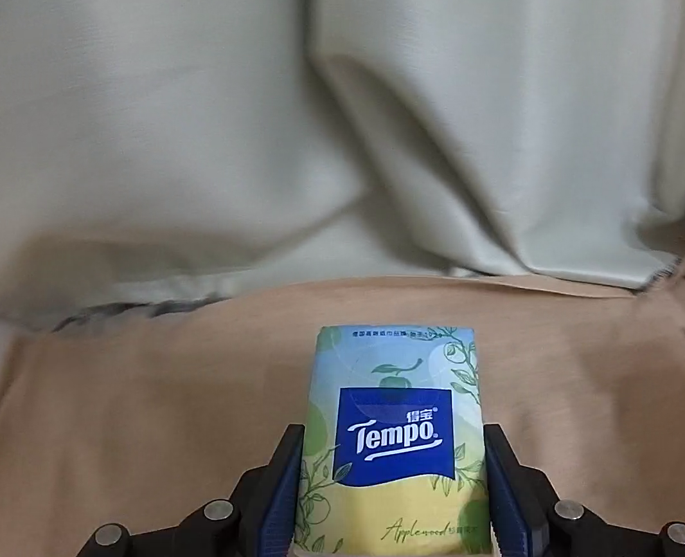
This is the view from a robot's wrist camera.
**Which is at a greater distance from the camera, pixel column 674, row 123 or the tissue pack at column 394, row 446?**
pixel column 674, row 123

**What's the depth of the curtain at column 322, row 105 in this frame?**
about 19.5 centimeters

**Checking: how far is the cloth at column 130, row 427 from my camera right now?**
about 16.5 centimeters

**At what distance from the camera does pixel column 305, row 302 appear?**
about 22.0 centimeters

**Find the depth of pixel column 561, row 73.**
about 18.9 centimeters

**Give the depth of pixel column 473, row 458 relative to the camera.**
about 9.1 centimeters

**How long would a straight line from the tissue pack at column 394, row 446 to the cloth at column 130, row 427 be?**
about 14.1 centimeters

